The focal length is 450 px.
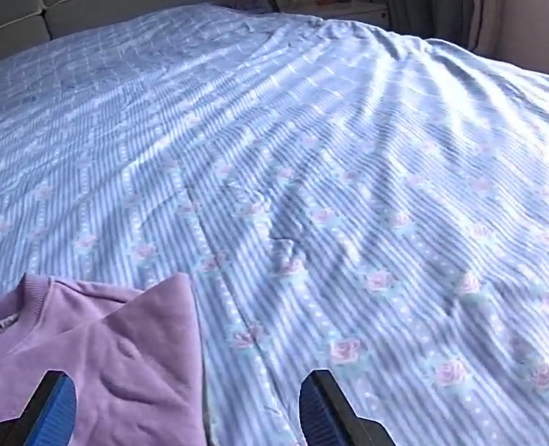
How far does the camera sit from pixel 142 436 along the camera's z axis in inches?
8.77

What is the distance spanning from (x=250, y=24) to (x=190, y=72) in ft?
1.949

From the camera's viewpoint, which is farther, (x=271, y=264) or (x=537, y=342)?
(x=271, y=264)

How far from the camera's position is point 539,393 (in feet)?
0.746

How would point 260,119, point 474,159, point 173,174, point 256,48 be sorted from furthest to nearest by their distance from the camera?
1. point 256,48
2. point 260,119
3. point 173,174
4. point 474,159

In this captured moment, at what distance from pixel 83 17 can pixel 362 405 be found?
1.812 m

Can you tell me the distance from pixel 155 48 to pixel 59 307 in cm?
112.9

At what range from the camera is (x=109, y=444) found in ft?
0.724

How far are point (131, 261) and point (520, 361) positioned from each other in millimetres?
310

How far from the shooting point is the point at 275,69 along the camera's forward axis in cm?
80.6

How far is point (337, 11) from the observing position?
2.045m

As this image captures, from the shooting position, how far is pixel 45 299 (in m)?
0.311

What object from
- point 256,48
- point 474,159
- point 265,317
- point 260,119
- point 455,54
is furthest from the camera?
point 256,48

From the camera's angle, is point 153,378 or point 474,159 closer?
point 153,378

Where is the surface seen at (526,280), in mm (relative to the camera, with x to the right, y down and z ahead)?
(188, 37, 295)

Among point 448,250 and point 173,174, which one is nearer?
point 448,250

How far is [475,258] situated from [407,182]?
4.49 inches

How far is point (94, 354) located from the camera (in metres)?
0.274

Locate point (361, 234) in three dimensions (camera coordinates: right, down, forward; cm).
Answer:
(7.1, 0.8, 36.5)

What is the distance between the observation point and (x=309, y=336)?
28.8 centimetres

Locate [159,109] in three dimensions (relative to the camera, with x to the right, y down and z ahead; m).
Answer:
(-0.179, -0.183, 0.695)

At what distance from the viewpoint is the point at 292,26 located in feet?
4.192

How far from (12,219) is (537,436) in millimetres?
526
